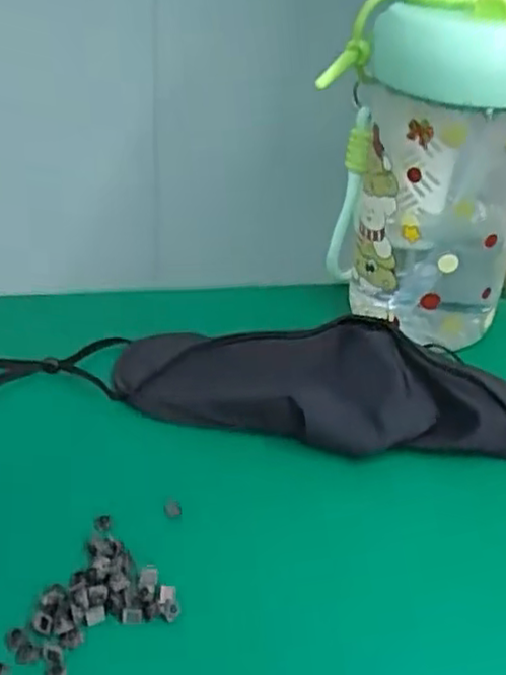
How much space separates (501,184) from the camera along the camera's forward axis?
332mm

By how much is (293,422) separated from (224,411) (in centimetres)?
3.2

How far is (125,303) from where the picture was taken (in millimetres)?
414

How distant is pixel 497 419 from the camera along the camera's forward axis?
0.296 metres

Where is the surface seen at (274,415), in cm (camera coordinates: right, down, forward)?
(0.9, 3.4, 30.4)

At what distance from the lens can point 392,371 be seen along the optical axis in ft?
1.045

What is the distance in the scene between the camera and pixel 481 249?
34.9 centimetres

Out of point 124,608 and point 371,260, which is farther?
point 371,260

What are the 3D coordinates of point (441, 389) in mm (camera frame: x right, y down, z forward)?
(85, 24, 314)

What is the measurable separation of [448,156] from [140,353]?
18.0cm

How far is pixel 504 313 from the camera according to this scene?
41.2cm

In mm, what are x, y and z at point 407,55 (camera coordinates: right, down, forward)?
(69, -126, 319)

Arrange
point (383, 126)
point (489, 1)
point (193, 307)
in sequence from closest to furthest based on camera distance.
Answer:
point (489, 1), point (383, 126), point (193, 307)

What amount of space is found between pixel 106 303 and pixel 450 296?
19.2 cm

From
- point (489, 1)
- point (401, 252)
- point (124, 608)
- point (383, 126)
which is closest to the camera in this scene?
point (124, 608)

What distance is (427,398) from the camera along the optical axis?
320 millimetres

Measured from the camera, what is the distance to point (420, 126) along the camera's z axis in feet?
1.014

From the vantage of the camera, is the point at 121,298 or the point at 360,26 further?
the point at 121,298

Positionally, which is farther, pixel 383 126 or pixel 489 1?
pixel 383 126

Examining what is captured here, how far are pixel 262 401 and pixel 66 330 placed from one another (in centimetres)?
14.1

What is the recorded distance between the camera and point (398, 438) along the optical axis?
29.9cm

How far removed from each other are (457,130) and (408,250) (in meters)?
0.086

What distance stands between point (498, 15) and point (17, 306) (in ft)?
0.894
